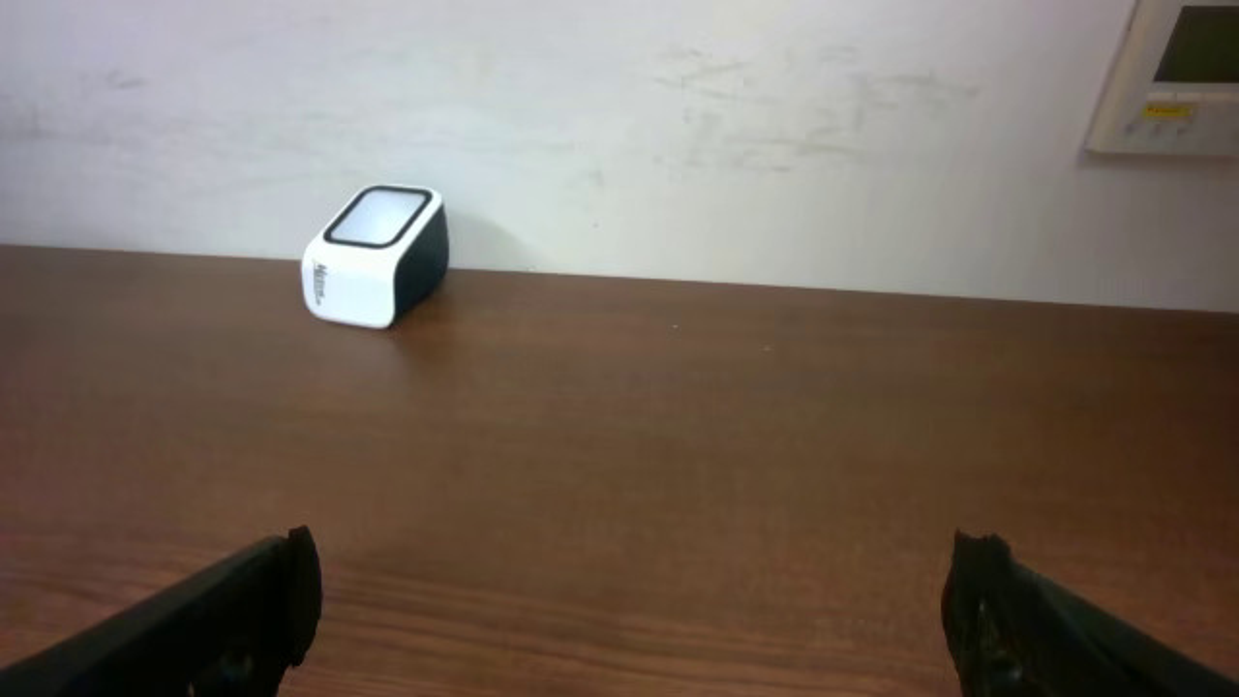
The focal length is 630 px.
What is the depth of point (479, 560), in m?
0.31
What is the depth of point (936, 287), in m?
0.60
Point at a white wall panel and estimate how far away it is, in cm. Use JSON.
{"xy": [1172, 76], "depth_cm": 48.6}
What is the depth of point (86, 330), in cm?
52.2
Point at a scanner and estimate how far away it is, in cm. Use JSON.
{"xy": [378, 256], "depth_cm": 50.8}
